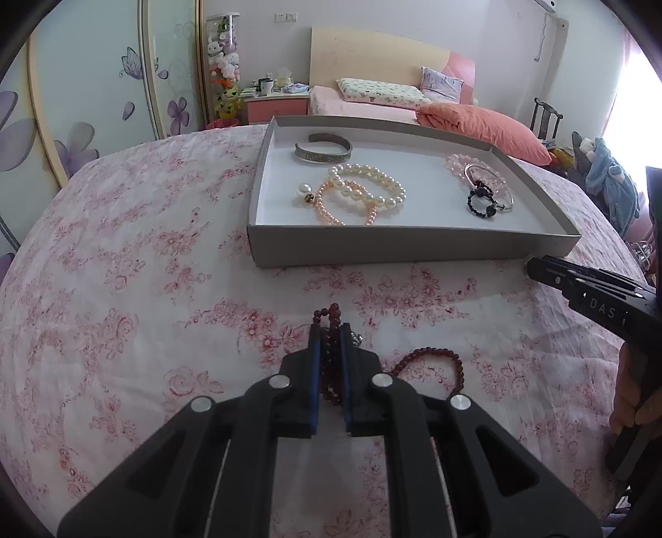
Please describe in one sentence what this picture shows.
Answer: A black gripper holds a dark red beaded strand above a floral-patterned cloth, in front of a grey-rimmed tray containing several bracelets, with a bedroom in the background.
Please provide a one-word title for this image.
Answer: Jewellery
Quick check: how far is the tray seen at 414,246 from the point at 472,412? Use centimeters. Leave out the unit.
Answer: 11.3
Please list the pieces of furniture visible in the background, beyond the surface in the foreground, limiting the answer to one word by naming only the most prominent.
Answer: Bed
